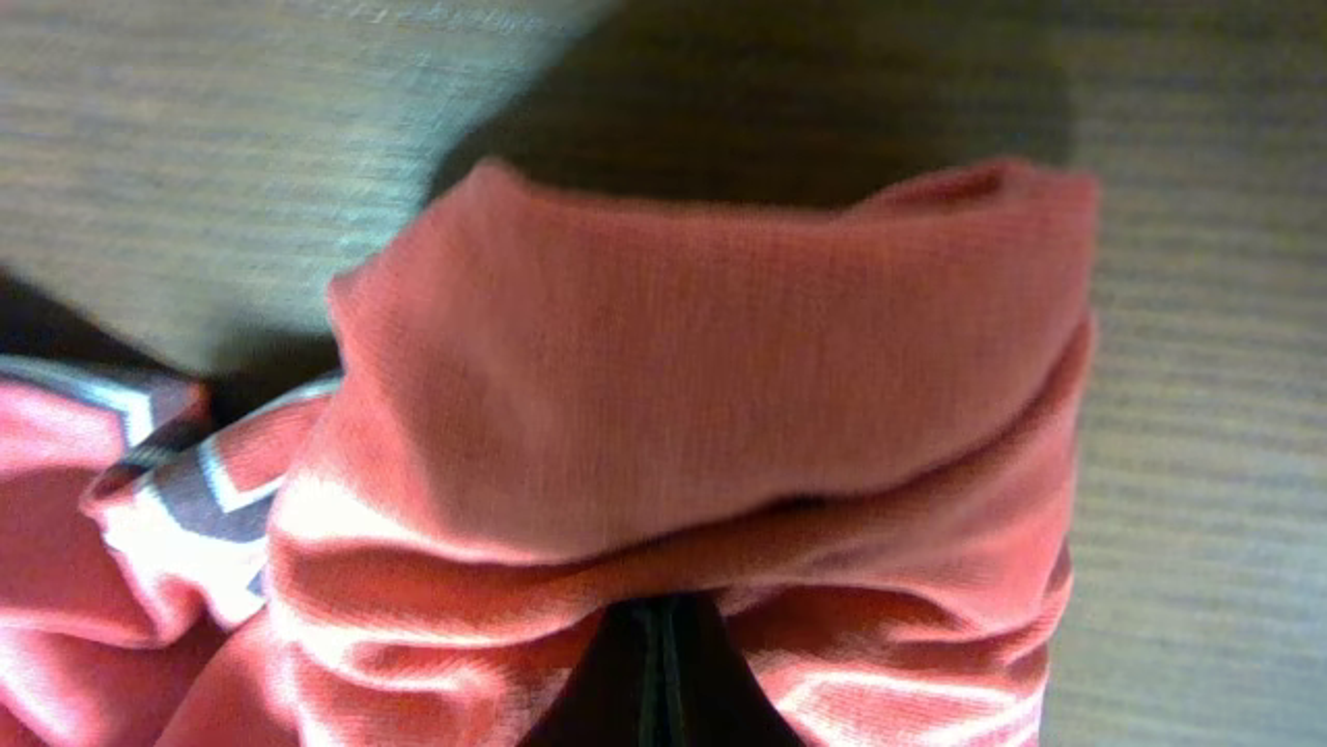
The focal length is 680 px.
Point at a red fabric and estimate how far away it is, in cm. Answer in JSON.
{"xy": [679, 397], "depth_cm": 7.8}
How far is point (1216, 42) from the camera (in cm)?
7.3
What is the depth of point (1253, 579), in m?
0.109
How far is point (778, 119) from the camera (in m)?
0.081
